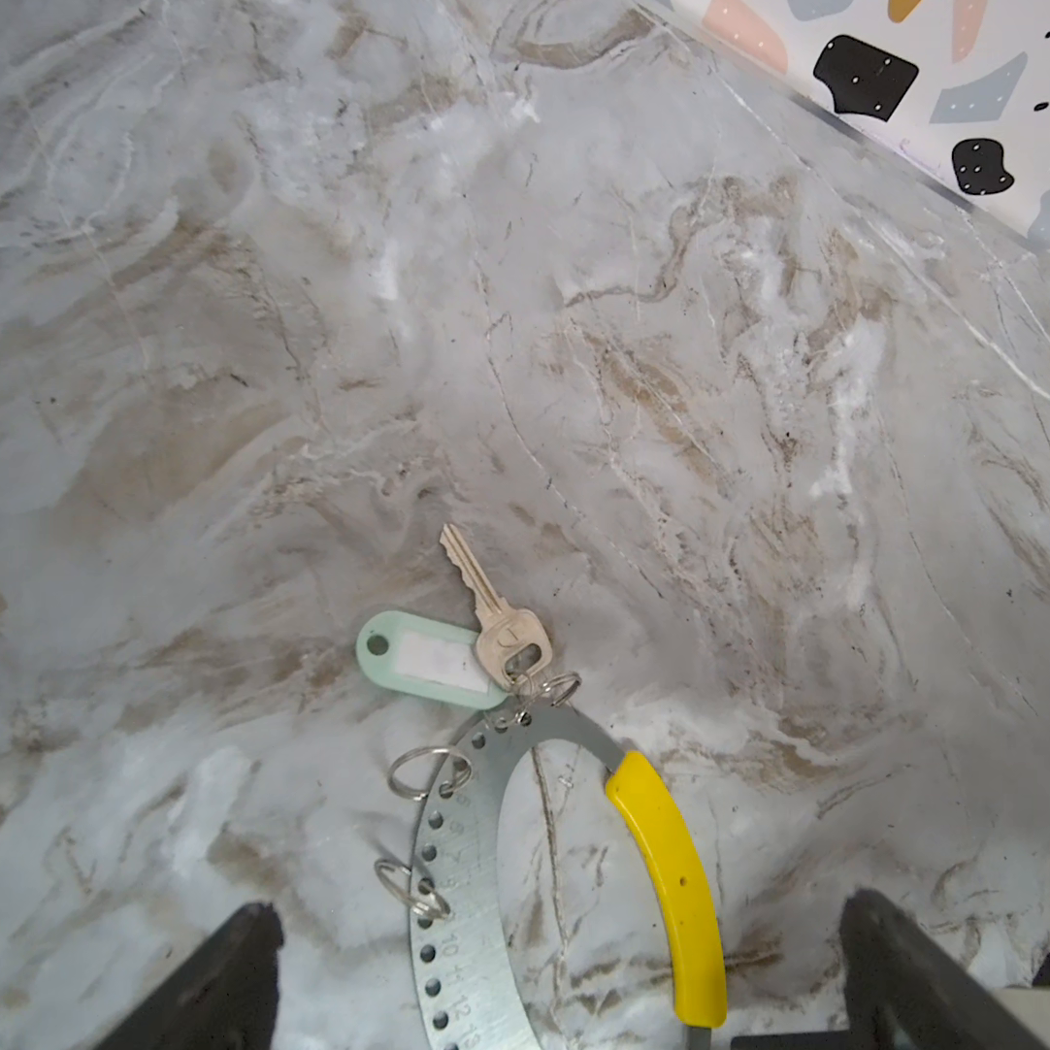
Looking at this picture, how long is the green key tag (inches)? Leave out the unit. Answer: 1.6
